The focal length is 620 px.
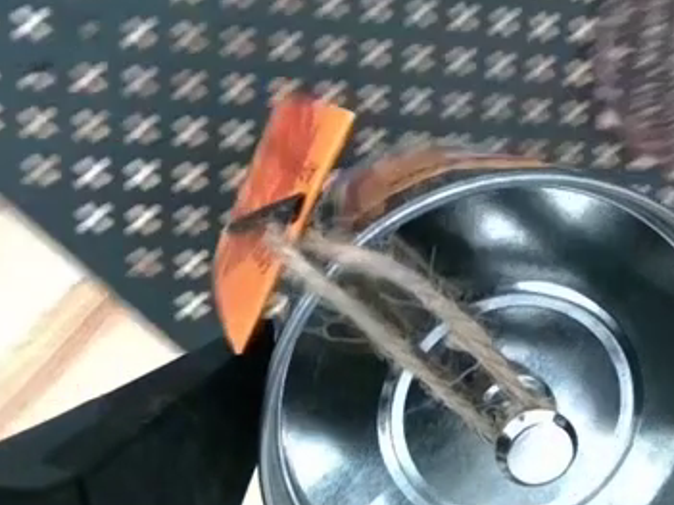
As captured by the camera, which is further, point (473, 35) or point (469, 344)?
point (473, 35)

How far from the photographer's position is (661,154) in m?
0.165

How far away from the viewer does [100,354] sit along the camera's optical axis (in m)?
0.321

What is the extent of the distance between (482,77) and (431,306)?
0.313 feet

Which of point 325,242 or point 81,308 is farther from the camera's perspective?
point 81,308

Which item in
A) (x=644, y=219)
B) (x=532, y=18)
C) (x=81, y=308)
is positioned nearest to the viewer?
(x=644, y=219)

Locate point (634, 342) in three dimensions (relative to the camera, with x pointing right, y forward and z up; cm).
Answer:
(4.7, 9.2, -1.4)

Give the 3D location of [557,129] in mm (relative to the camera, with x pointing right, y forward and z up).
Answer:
(62, 166, 35)

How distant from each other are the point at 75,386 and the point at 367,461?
26.4cm

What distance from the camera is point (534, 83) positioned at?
0.163 meters

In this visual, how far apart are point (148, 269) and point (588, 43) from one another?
13.1cm

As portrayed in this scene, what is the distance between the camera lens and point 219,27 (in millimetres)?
158

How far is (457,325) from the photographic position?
0.089m

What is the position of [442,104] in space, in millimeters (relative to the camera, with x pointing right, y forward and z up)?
(28, 164, 40)

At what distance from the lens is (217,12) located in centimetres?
15.7

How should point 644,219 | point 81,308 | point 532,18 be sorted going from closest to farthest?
point 644,219 < point 532,18 < point 81,308

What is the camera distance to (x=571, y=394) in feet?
0.302

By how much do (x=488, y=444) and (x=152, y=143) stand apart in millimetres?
114

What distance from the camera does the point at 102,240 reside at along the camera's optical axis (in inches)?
6.65

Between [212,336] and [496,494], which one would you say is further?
[212,336]

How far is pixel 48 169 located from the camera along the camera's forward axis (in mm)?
164

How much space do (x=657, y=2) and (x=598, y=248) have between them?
10.6 centimetres

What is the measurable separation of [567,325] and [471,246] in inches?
0.80
